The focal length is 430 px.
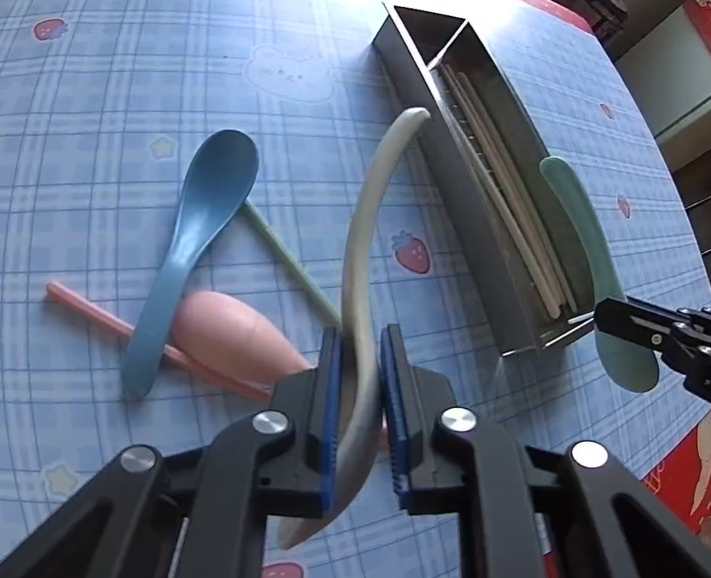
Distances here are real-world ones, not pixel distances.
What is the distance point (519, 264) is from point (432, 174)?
0.309 feet

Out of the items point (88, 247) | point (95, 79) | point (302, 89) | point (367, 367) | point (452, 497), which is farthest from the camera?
point (302, 89)

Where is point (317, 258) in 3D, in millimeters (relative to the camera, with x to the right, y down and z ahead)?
(-22, -17, 242)

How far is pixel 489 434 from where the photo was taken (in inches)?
2.99

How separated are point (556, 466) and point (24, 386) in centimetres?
21.9

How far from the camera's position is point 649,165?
1.522 feet

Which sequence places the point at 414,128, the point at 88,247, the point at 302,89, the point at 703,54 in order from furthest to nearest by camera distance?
the point at 703,54 → the point at 302,89 → the point at 88,247 → the point at 414,128

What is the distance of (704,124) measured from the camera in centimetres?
125.0

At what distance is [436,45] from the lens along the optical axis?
34.1 centimetres

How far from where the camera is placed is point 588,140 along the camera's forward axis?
1.338 feet

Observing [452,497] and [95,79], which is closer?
[452,497]

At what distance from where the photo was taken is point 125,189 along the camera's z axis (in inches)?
8.11

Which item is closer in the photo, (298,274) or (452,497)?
(452,497)

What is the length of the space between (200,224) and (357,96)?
15.9 centimetres

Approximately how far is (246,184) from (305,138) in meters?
0.064

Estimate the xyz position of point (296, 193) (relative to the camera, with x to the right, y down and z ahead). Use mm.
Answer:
(-36, -56, 248)

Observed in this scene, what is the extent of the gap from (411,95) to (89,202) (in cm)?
23.1

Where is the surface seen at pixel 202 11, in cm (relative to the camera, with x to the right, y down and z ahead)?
(-11.8, -20.7, 25.8)

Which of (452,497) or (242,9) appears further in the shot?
(242,9)

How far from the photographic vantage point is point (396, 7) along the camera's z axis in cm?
28.4

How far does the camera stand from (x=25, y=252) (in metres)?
0.174

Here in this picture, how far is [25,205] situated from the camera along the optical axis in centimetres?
17.9

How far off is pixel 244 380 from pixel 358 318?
10.3 cm
